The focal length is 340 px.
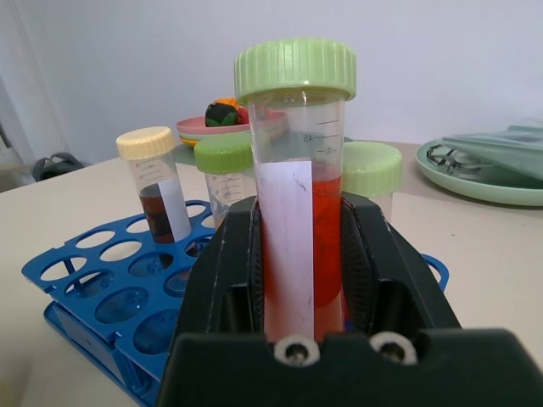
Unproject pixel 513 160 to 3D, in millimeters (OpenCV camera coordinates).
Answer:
(231, -40, 317)

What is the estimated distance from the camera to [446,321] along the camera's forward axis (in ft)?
0.209

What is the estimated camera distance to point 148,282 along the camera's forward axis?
188 millimetres

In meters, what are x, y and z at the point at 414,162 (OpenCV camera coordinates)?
(0.195, -0.055, 0.452)

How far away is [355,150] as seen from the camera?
5.02 inches

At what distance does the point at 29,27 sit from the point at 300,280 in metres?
1.351

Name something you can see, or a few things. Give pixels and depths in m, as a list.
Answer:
- green cap [297, 69]: 0.074 m

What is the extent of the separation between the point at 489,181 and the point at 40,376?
1.344 feet

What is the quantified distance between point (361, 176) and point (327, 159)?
0.027 m

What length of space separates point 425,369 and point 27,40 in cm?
142.9

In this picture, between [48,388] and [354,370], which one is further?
[48,388]

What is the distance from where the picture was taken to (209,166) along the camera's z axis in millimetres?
161

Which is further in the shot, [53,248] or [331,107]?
[53,248]

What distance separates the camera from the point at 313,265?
88 millimetres

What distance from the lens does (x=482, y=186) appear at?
0.324 meters

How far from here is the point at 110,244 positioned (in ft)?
0.773

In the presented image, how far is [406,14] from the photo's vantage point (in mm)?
463
